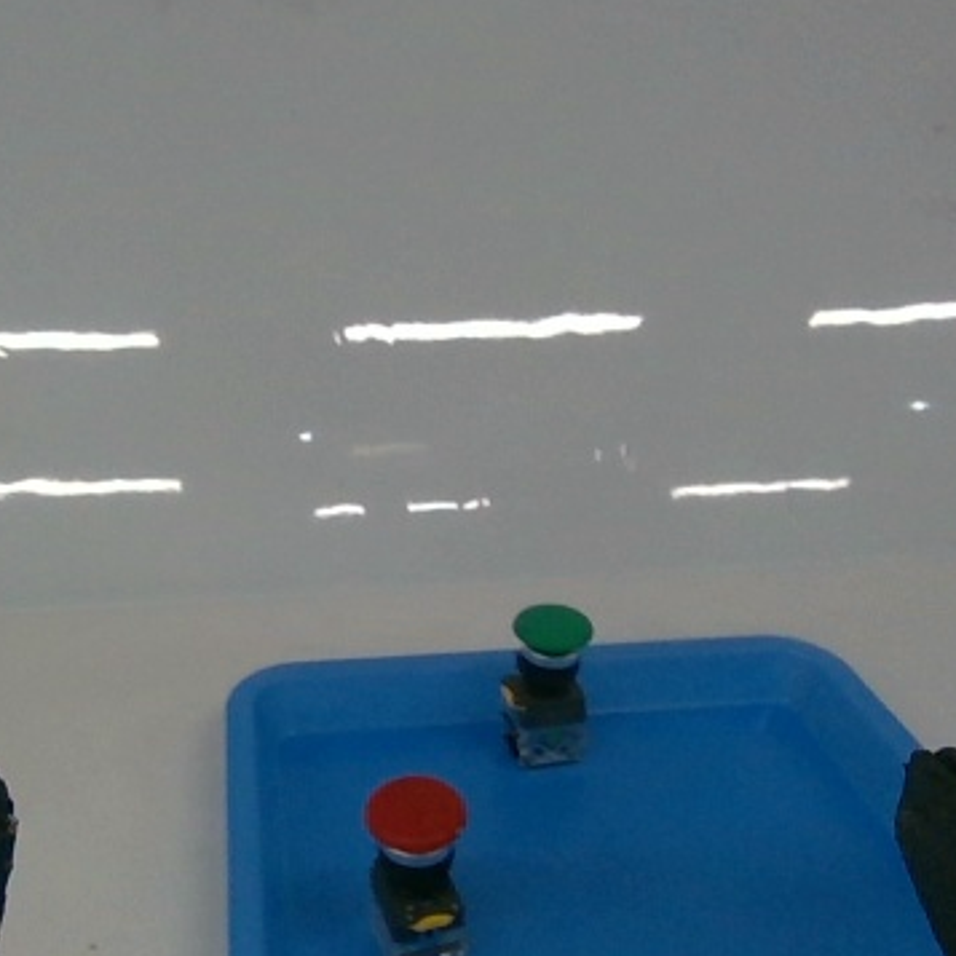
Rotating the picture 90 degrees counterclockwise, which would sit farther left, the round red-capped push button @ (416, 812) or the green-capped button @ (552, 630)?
the green-capped button
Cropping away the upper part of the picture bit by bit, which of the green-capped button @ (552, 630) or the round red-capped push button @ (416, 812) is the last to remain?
the round red-capped push button
